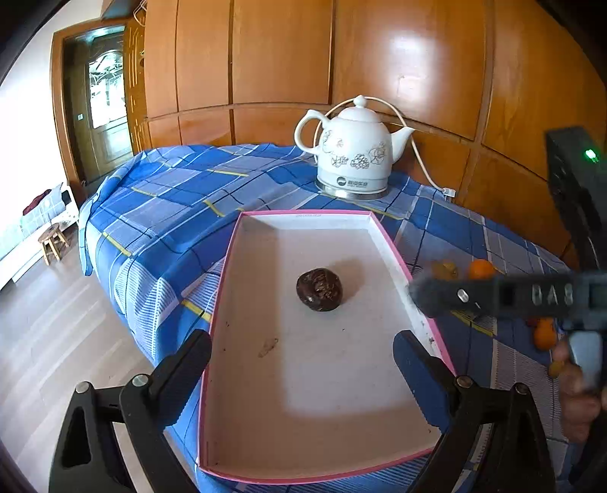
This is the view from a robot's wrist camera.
what is distance of the surface at (305, 263) to the camera

The surface at (305, 263) lies at roughly 0.277 meters from the camera.

What distance separates the surface at (449, 335) from the camera?

The distance from the camera to the surface at (449, 335) comes out to 0.202 meters.

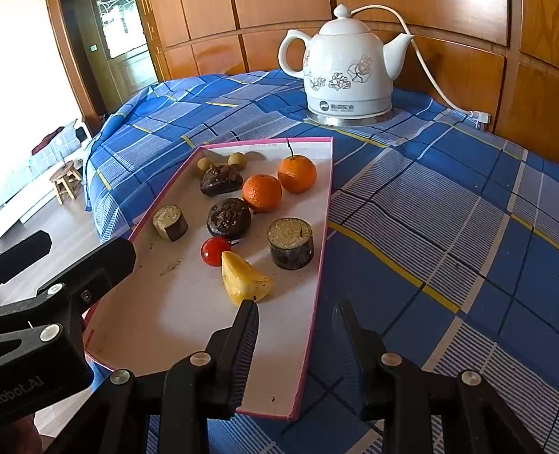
what is distance of the surface at (243, 153) to the camera

The surface at (243, 153) lies at roughly 0.358 meters from the camera.

What distance separates the surface at (484, 214) from the camera?

The distance from the camera to the surface at (484, 214) comes out to 0.234 meters.

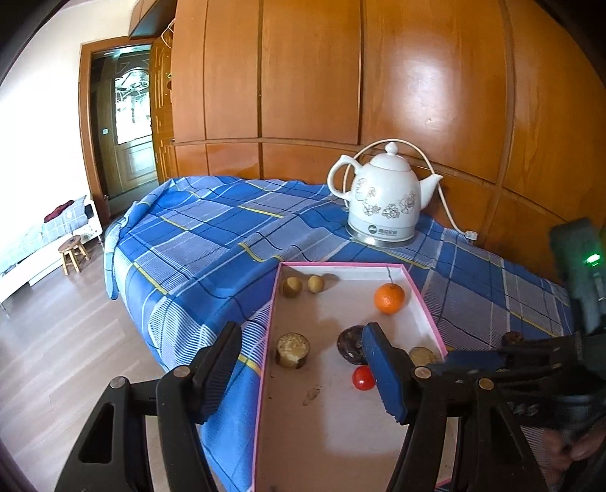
what is distance of the surface at (409, 314) to the camera

The surface at (409, 314) lies at roughly 0.284 meters from the camera.

What distance separates the surface at (128, 365) from the camera?

The distance from the camera to the surface at (128, 365) comes out to 0.688 meters.

